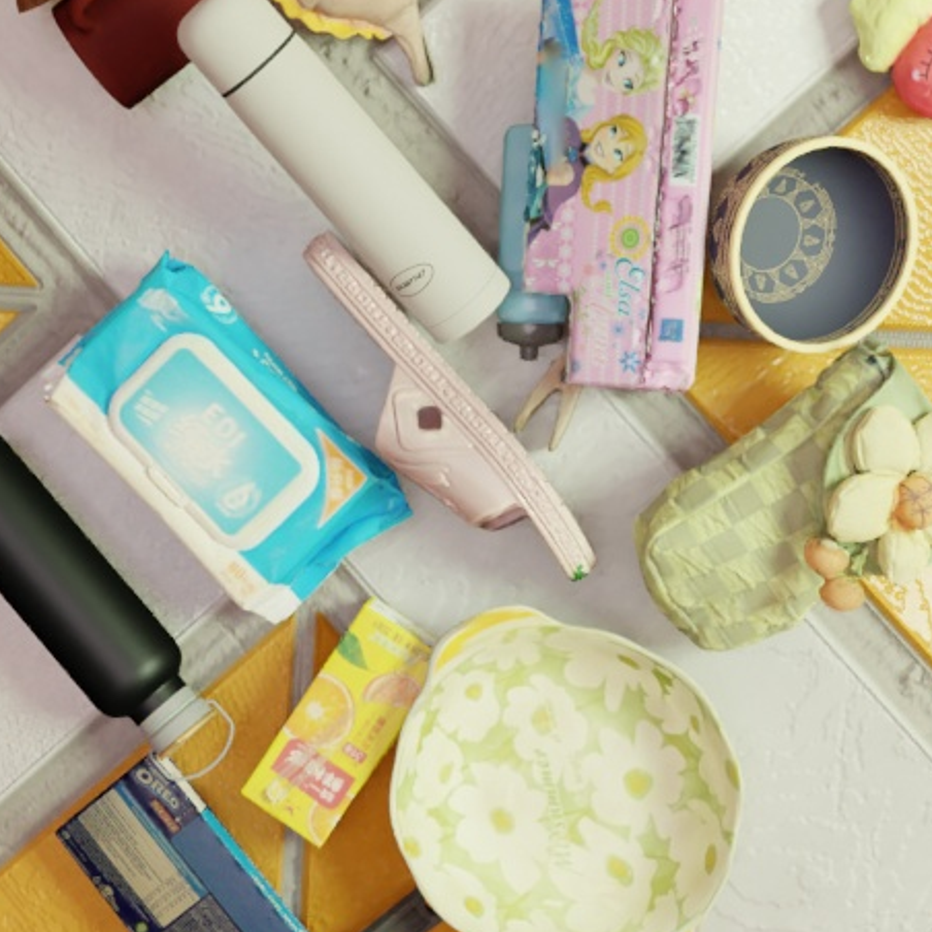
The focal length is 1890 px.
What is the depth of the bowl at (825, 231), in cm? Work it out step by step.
Edges: (812, 137), (812, 352)
Physical size: about 11.4 cm
Apparent size = 352 - 137 = 215 px
Distance = focal length * physical size / apparent size = 1890 * 11.4 / 215 = 100.2 cm
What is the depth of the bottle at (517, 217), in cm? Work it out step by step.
Edges: (532, 125), (528, 360)
Physical size: about 13.1 cm
Apparent size = sqrt((532 - 528)^2 + (360 - 125)^2) = 235 px
Distance = focal length * physical size / apparent size = 1890 * 13.1 / 235 = 105.4 cm
